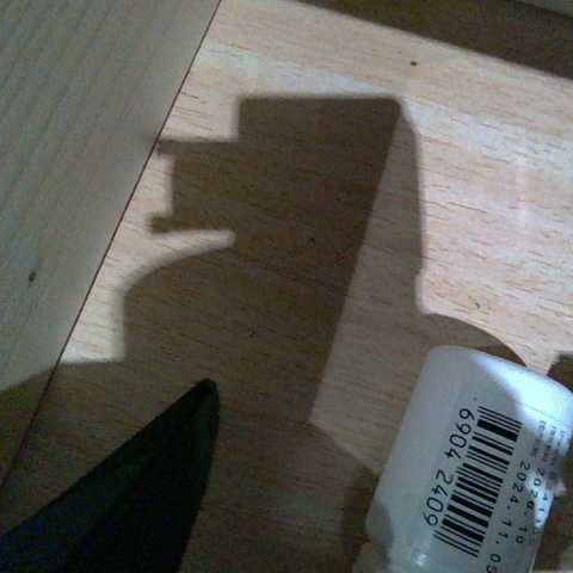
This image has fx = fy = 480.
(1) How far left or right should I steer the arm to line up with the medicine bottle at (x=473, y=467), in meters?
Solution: Laterally, the medicine bottle at (x=473, y=467) lies away from the gripper tips by 0.013 meters right.
